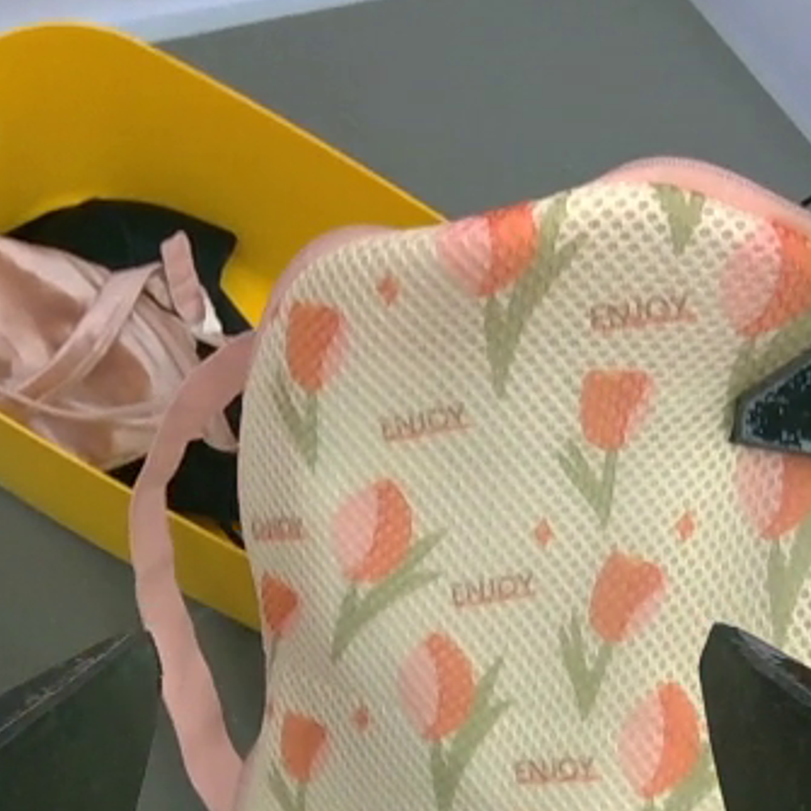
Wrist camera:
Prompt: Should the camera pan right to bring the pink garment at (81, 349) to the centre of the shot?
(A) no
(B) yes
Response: (A)

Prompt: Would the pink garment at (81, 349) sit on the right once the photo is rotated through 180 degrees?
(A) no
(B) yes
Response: (B)

